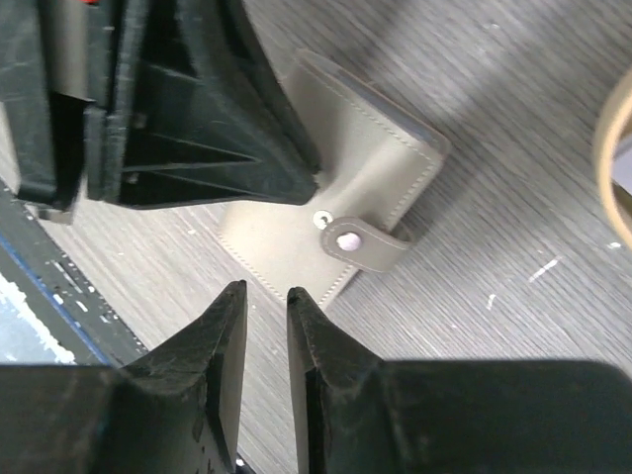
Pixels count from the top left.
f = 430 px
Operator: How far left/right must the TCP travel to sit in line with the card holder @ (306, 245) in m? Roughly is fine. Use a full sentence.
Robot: Lining my fingers up with the card holder @ (306, 245) takes a sideways move of 0.02 metres right.
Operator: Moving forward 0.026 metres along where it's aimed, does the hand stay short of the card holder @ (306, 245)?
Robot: Yes.
